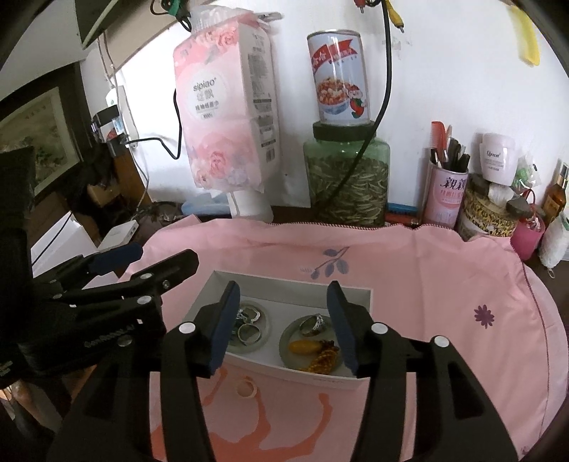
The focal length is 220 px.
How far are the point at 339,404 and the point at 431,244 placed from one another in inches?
9.47

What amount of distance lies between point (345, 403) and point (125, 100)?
730mm

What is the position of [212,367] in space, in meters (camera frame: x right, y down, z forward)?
(-0.024, 0.047, 0.062)

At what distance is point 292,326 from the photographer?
0.217 metres

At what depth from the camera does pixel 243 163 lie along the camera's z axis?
0.284m

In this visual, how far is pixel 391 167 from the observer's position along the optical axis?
311 millimetres

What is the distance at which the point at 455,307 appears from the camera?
7.50 inches

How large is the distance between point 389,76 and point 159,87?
0.451 meters

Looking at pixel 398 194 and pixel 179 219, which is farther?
pixel 179 219

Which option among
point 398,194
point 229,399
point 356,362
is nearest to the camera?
point 356,362

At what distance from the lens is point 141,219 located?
52.7 cm

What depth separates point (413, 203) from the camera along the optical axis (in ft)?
1.083

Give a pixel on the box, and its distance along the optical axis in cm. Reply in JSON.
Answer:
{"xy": [320, 378], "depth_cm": 14.5}

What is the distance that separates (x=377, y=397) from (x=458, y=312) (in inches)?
9.30

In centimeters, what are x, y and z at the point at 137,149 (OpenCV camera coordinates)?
(-41.8, -23.7, 49.2)

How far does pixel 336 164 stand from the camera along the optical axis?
25.5cm

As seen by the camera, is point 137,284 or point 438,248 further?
point 438,248

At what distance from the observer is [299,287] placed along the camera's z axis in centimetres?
22.5
